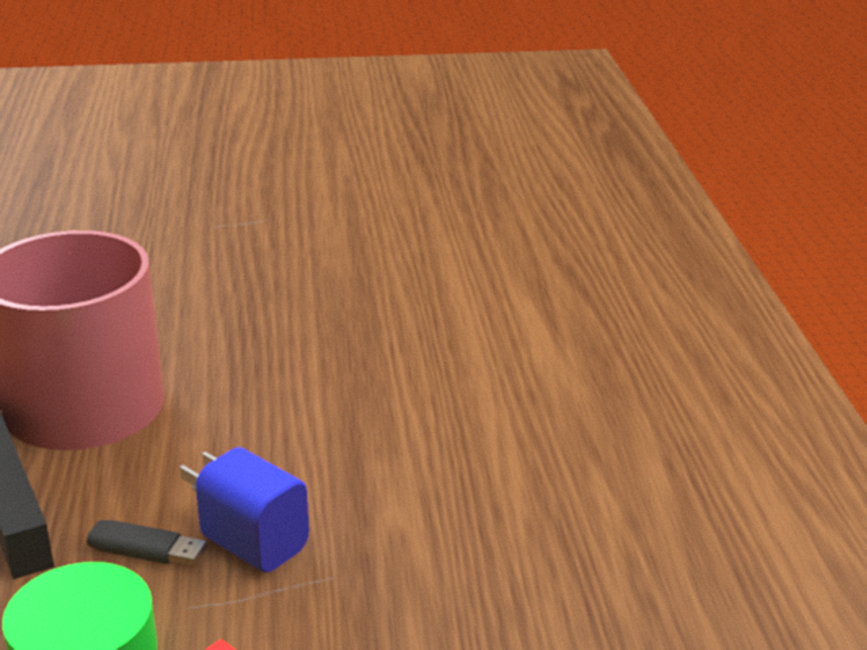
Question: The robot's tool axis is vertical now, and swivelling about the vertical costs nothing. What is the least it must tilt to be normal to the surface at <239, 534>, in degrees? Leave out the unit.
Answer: 90

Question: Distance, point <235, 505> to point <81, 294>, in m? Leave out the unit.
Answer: 0.185

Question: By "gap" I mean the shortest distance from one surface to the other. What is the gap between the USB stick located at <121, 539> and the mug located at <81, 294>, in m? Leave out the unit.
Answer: 0.064

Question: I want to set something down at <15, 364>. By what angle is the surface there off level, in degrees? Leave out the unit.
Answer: 90

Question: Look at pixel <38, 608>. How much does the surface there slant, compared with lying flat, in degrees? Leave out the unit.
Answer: 0

